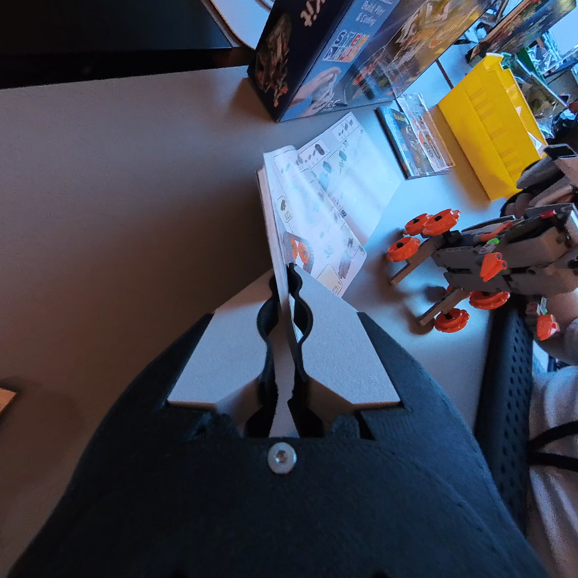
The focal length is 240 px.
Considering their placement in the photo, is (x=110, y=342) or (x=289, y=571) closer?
(x=289, y=571)

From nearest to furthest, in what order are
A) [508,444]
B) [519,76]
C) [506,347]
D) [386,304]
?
1. [386,304]
2. [508,444]
3. [506,347]
4. [519,76]

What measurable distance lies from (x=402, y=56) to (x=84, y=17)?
317mm

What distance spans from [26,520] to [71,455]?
0.025m

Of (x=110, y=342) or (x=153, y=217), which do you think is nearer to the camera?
(x=110, y=342)

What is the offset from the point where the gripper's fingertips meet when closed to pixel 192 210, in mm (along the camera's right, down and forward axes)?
(-73, -45, 31)

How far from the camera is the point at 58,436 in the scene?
0.118 metres

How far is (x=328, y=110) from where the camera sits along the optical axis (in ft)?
1.010

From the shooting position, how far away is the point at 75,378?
0.127 metres

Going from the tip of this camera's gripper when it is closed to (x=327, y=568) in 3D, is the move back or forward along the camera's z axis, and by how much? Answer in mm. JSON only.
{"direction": "back", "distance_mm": 115}

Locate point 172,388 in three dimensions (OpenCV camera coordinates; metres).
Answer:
(-0.033, 0.028, 0.068)

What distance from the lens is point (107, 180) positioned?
0.158 meters

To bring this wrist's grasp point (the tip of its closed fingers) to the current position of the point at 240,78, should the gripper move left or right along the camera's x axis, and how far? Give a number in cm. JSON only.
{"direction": "left", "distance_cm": 4.9}

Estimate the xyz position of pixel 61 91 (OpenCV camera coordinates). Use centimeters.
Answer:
(-14.7, -12.8, 15.7)

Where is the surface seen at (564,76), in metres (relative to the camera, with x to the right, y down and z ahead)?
(4.570, -3.521, 4.025)

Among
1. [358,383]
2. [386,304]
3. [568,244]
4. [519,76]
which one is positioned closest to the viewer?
[358,383]

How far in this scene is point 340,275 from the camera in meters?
0.226

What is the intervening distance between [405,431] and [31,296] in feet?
0.581

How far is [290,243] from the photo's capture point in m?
0.188

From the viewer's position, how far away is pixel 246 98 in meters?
0.243

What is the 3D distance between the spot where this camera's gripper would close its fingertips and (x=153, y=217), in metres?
0.100

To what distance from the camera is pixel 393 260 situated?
287 mm

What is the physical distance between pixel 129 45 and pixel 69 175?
130 mm

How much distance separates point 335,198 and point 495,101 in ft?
1.698

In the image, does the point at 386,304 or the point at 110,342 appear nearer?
the point at 110,342

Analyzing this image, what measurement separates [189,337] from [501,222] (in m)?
0.318

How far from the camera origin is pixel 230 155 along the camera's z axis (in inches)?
8.46
